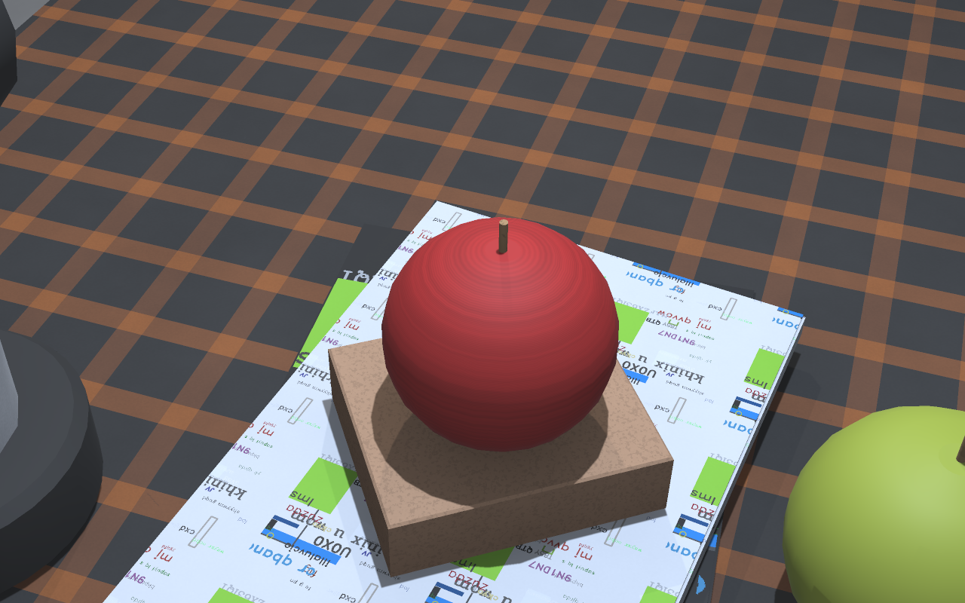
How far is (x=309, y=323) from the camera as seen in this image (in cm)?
51.5

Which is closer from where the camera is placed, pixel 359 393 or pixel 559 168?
pixel 359 393

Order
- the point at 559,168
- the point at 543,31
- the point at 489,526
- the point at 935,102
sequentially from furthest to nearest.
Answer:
the point at 543,31 > the point at 935,102 > the point at 559,168 > the point at 489,526

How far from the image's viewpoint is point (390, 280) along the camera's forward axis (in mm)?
504

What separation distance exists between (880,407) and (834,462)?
0.114 m

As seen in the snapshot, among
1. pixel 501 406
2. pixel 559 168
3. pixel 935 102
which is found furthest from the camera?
pixel 935 102

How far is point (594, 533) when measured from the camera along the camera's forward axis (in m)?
0.416

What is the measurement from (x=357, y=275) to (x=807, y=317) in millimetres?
177

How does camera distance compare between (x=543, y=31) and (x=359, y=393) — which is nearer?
(x=359, y=393)

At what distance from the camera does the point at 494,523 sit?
1.312 ft

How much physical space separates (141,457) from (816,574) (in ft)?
0.762

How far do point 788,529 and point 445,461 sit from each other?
10.4cm

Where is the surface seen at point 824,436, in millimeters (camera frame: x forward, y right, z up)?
(475, 122, -48)

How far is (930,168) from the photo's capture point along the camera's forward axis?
59.7 cm

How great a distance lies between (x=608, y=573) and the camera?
1.328 ft

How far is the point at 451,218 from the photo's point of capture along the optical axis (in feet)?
1.745

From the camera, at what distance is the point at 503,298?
36.7 cm

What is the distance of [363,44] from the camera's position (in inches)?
26.30

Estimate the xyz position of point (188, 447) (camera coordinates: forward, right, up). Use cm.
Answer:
(46.7, -10.3, -5.1)

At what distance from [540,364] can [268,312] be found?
184 mm

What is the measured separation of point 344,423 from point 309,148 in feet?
0.661

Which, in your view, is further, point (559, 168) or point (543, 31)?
point (543, 31)

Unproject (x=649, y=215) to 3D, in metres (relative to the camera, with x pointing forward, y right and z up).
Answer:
(0.568, 0.071, 0.037)
